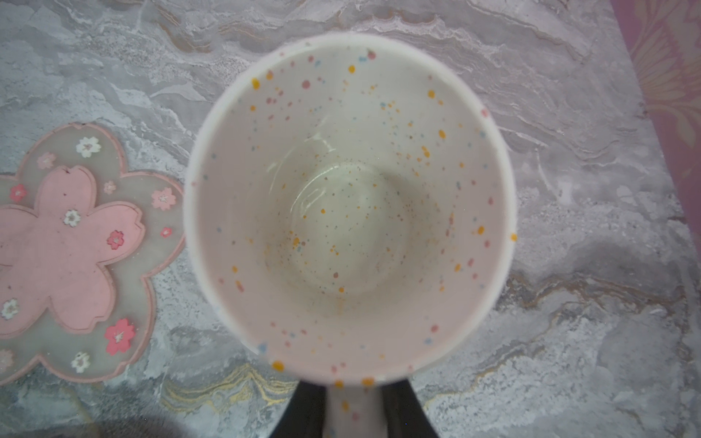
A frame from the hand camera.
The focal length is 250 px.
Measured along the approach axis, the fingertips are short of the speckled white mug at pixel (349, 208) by 80 millimetres.
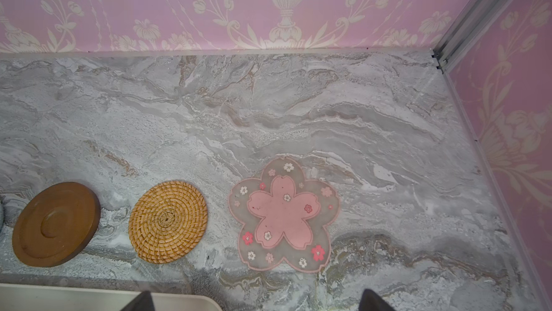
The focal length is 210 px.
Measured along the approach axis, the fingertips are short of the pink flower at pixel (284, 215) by 176 millimetres.
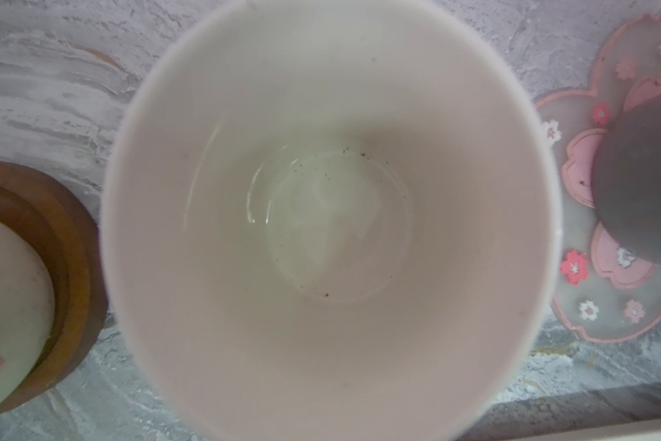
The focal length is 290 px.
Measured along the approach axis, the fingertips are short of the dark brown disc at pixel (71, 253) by 51 millimetres.
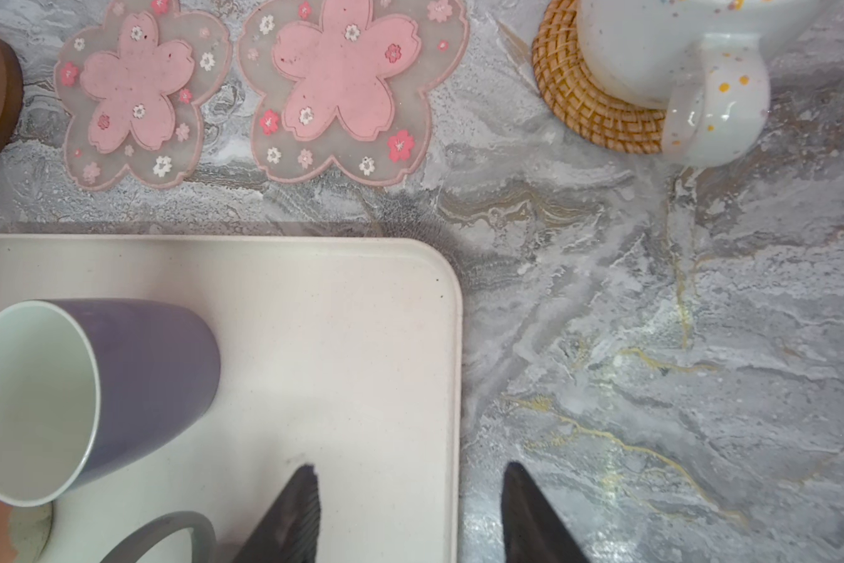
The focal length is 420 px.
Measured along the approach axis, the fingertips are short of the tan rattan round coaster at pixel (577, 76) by 179 millimetres.
